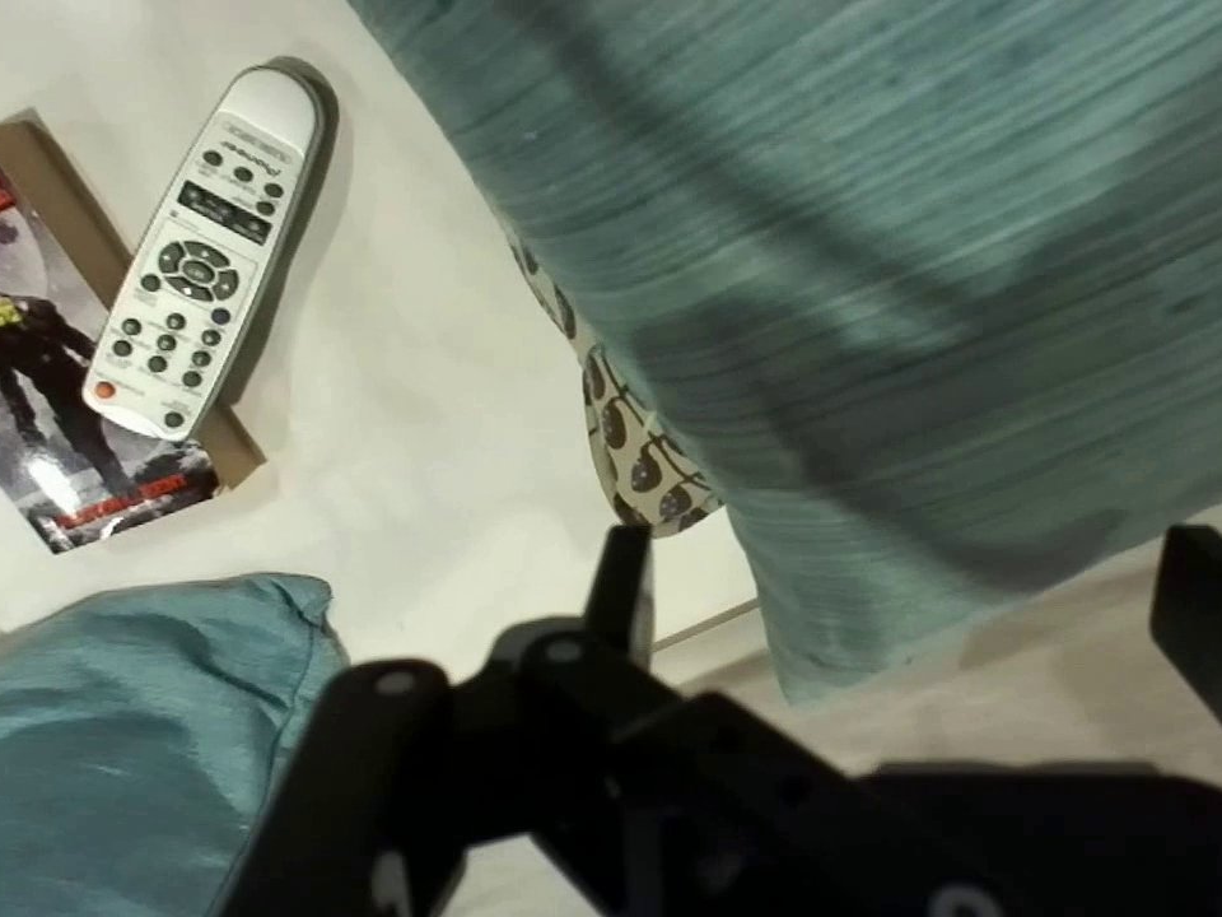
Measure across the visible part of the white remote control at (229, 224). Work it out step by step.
Actual span: about 16.7 cm
Opposite edges: (140, 433), (294, 73)
Span in pixels = sqrt((294 - 140)^2 + (433 - 73)^2) = 392 px
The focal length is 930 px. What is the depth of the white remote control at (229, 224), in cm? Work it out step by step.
Distance = focal length * actual span / span in pixels = 930 * 16.7 / 392 = 39.6 cm
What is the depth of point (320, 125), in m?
0.375
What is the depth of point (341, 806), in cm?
8.8
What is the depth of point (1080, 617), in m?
0.360
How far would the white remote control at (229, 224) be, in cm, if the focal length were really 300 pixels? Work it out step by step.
Distance = focal length * actual span / span in pixels = 300 * 16.7 / 392 = 12.8 cm
